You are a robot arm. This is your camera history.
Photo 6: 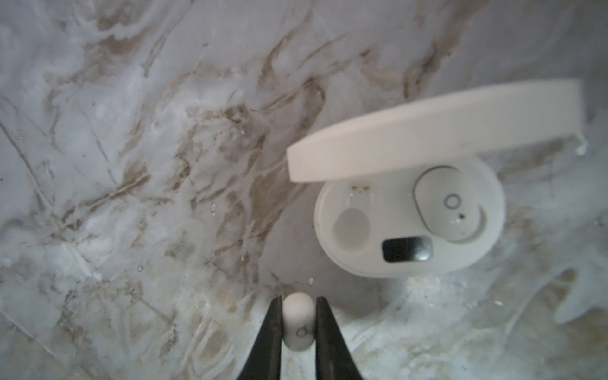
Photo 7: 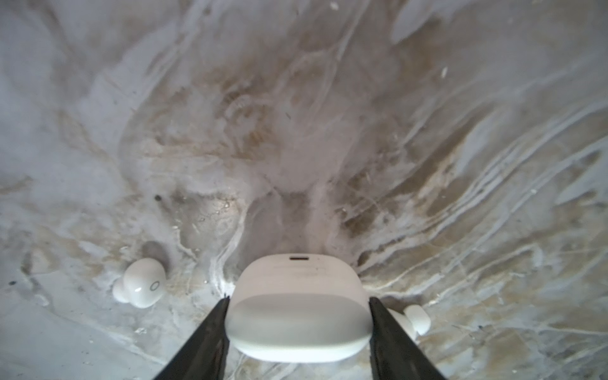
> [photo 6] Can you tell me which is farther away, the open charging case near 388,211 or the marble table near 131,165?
the marble table
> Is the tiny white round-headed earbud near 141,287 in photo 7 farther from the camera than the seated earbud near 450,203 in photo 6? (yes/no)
yes
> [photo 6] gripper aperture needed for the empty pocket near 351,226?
1.2 cm
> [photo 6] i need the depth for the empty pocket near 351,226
7.5 cm
